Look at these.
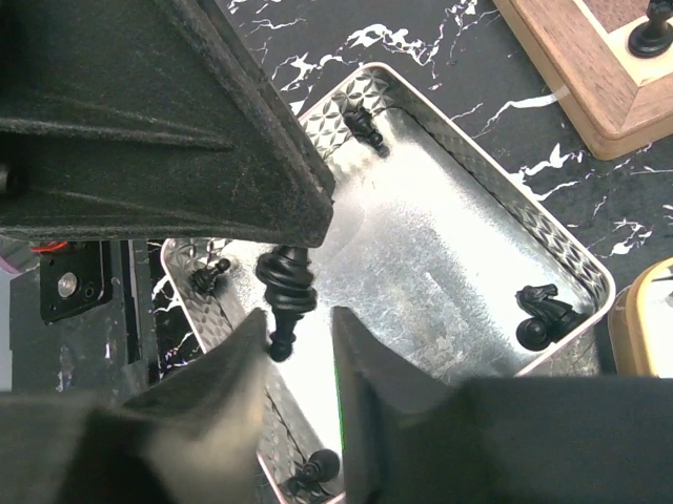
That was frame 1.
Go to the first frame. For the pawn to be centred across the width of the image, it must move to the left.
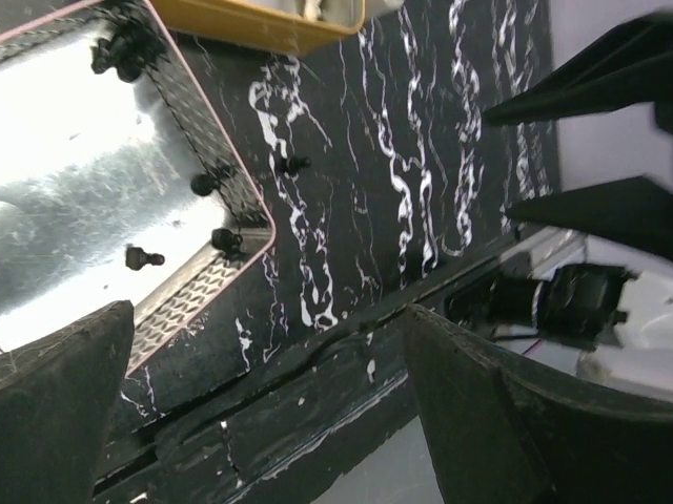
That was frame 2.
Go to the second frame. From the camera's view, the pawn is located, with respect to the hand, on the left.
